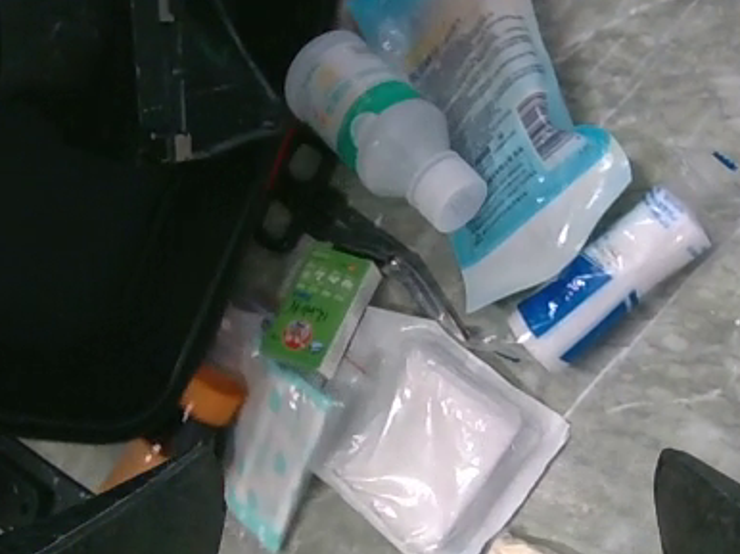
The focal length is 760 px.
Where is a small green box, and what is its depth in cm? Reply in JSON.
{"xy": [324, 305], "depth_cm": 35.1}
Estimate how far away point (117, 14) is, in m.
0.24
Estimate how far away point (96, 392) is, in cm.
38.0
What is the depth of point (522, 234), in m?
0.31
